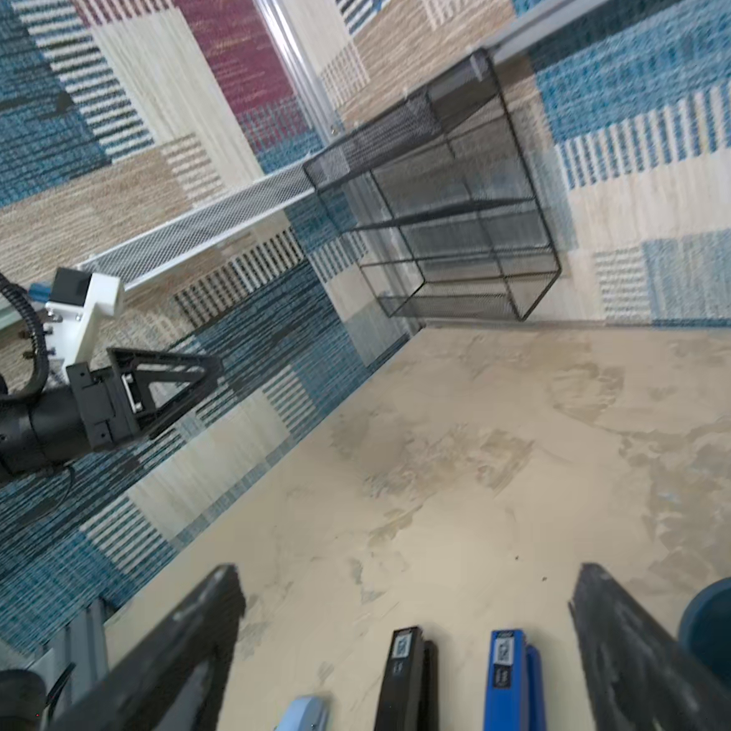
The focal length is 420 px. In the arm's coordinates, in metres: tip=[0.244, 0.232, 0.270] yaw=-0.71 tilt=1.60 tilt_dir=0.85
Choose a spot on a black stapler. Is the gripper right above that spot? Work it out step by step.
Black stapler: at (408, 675)
Going straight down, the gripper lands: below the picture
Offset right in the picture ≈ -0.098 m
Offset up in the picture ≈ 0.122 m
Picture right, in the arm's axes = (cos(yaw), sin(yaw)) = (cos(-0.71), sin(-0.71)) = (0.758, -0.652)
Picture up, in the arm's axes = (-sin(yaw), cos(yaw)) = (0.652, 0.758)
Move = offset right × picture right + offset up × picture up = -0.098 × (0.758, -0.652) + 0.122 × (0.652, 0.758) = (0.005, 0.156) m
New position = tip + move = (0.244, 0.232) + (0.005, 0.156) = (0.249, 0.388) m
Length of the move = √(0.005² + 0.156²) = 0.156 m
Lined up (within 0.02 m)? 0.156 ≥ 0.02, so no
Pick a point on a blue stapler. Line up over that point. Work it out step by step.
Blue stapler: at (507, 675)
Going straight down, the gripper lands: below the picture
Offset right in the picture ≈ -0.026 m
Offset up in the picture ≈ 0.104 m
Picture right, in the arm's axes = (cos(yaw), sin(yaw)) = (cos(-0.71), sin(-0.71)) = (0.758, -0.652)
Picture up, in the arm's axes = (-sin(yaw), cos(yaw)) = (0.652, 0.758)
Move = offset right × picture right + offset up × picture up = -0.026 × (0.758, -0.652) + 0.104 × (0.652, 0.758) = (0.048, 0.096) m
New position = tip + move = (0.244, 0.232) + (0.048, 0.096) = (0.292, 0.328) m
Length of the move = √(0.048² + 0.096²) = 0.107 m
Lined up before moving (within 0.02 m)? 0.107 ≥ 0.02, so no
